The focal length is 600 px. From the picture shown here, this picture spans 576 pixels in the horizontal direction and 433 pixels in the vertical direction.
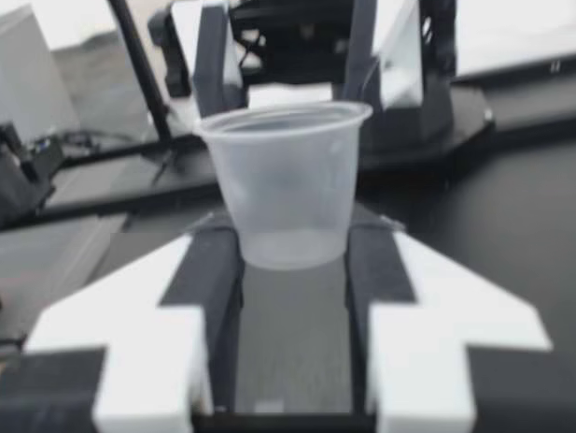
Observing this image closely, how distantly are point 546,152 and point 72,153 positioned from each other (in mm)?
676

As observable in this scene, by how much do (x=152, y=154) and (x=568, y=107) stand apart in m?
0.550

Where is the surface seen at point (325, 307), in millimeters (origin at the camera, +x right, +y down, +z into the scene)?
(28, 69, 454)

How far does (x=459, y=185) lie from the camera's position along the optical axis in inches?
22.14

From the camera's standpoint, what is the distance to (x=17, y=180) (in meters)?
0.755

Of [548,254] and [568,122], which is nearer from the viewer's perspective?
[548,254]

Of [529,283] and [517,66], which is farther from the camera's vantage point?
[517,66]

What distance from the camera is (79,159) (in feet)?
2.937

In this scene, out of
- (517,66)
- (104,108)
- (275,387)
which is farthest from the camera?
(104,108)

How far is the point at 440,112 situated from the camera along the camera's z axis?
59.3cm

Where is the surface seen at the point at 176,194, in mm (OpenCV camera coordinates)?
(-129, -26, 693)

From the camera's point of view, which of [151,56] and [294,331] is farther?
[151,56]

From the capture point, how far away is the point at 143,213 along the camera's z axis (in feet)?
2.263

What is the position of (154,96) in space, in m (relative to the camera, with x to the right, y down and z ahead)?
(-0.186, -0.167, 0.833)

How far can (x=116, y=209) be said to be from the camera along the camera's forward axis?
72.2cm

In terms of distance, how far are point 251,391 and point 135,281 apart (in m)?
0.331

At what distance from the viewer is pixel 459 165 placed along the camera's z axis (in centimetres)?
59.6

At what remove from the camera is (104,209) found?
2.382ft

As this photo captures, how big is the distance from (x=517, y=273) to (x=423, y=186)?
16.4cm

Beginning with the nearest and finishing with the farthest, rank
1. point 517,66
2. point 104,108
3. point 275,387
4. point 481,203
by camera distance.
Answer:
point 275,387 → point 481,203 → point 517,66 → point 104,108

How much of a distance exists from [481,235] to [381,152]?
0.153 metres

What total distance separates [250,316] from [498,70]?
1.523 feet

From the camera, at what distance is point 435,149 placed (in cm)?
57.3
